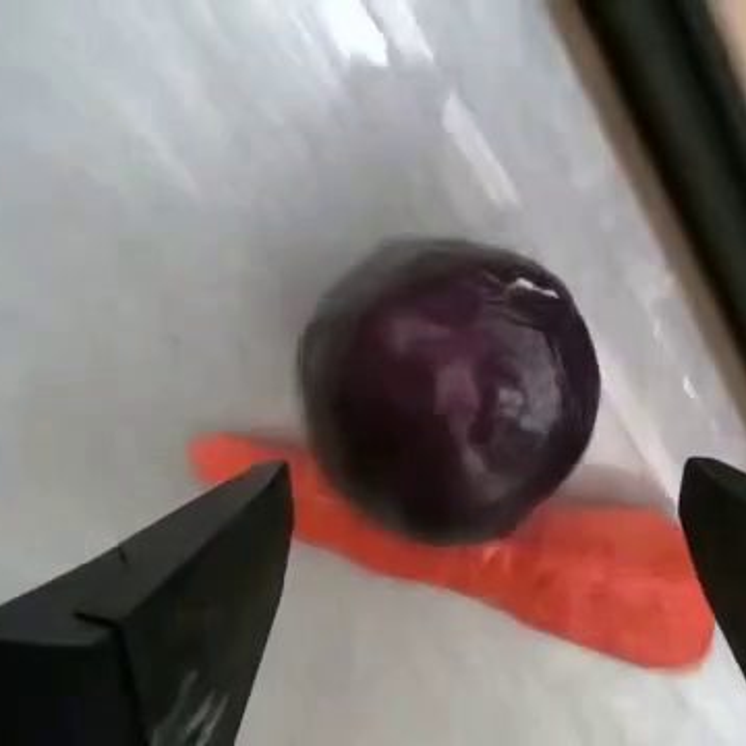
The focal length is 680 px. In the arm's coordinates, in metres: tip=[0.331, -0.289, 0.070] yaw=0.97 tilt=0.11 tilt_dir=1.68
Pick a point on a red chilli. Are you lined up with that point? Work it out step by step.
Red chilli: at (583, 570)
Going straight down, the gripper lands at: (469, 443)
Gap right in the picture ~ 0.034 m
Gap up in the picture ~ -0.048 m
Picture right, in the arm's axes = (cos(yaw), sin(yaw)) = (cos(0.97), sin(0.97)) = (0.565, 0.825)
Picture up, in the arm's axes = (-sin(yaw), cos(yaw)) = (-0.825, 0.565)
Move = gap right * picture right + gap up * picture up = 0.034 * (0.565, 0.825) + (-0.048) * (-0.825, 0.565) = (0.059, 0.001) m
New position = tip + move = (0.331, -0.289) + (0.059, 0.001) = (0.390, -0.288) m
Distance to move = sqrt(0.059**2 + 0.001**2) = 0.059 m
Lined up (within 0.02 m)? 0.059 >= 0.02, so no
